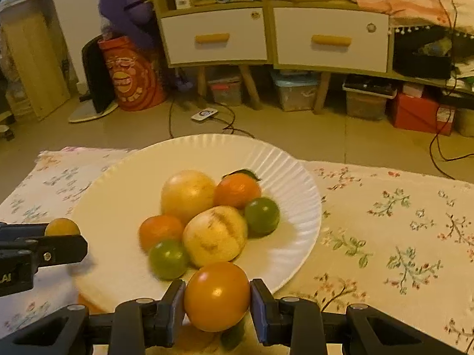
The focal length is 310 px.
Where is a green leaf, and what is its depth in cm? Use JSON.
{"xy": [230, 339], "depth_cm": 20.1}
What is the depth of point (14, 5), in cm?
106.2
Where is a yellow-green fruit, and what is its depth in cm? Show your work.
Pixel: (216, 235)
Endpoints: (186, 249), (245, 223)
Apparent span = sqrt((245 - 186)^2 + (249 - 223)^2) = 64 px
Real span ≈ 4.6 cm
Depth = focal length * real span / apparent span = 310 * 4.6 / 64 = 22.3 cm
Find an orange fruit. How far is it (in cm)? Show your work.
Pixel: (155, 229)
Endpoints: (139, 237), (181, 223)
Apparent span = sqrt((181 - 139)^2 + (237 - 223)^2) = 44 px
Real span ≈ 3.6 cm
Depth = focal length * real span / apparent span = 310 * 3.6 / 44 = 25.4 cm
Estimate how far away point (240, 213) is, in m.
0.243
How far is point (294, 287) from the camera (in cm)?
21.7
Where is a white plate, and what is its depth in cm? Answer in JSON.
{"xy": [111, 210], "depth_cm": 27.6}
